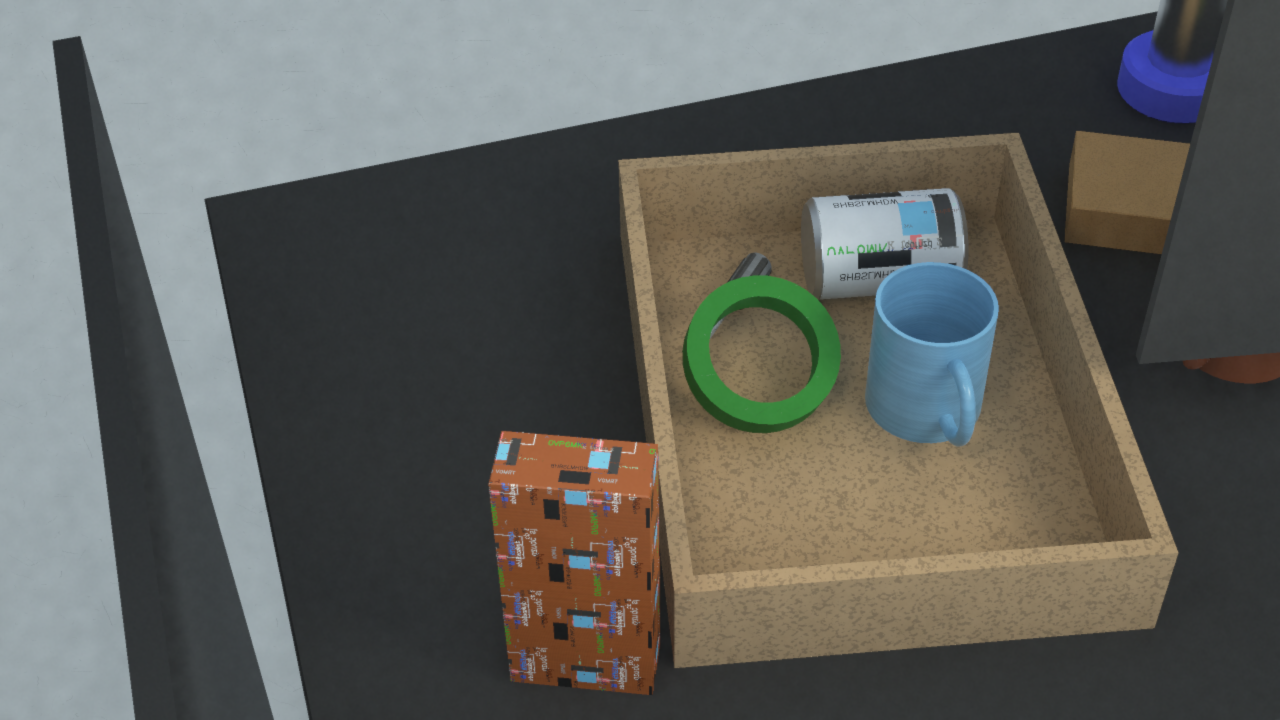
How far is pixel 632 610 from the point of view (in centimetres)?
103.4

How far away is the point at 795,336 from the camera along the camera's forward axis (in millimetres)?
1304

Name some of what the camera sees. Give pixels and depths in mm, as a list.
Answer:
- box (578, 560): 1008 mm
- mug (930, 373): 1182 mm

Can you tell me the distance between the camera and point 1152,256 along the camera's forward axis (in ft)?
4.471

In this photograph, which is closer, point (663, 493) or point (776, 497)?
point (663, 493)

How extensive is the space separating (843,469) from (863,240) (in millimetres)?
172

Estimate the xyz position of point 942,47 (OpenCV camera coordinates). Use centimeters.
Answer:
(51.6, -53.3, 308.2)

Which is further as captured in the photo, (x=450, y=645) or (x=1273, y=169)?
(x=450, y=645)

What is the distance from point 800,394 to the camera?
1224 mm

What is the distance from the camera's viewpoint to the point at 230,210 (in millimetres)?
1414

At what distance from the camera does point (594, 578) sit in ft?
3.338

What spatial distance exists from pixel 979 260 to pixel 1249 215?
12.37 inches

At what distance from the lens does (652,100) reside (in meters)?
2.990

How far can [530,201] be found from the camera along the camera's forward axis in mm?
1417

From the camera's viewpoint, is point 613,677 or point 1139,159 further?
point 1139,159

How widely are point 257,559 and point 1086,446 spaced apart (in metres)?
1.392

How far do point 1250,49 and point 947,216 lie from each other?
33.7cm

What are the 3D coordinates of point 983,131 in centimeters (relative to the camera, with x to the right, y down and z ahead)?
(28.0, -18.6, 147.1)
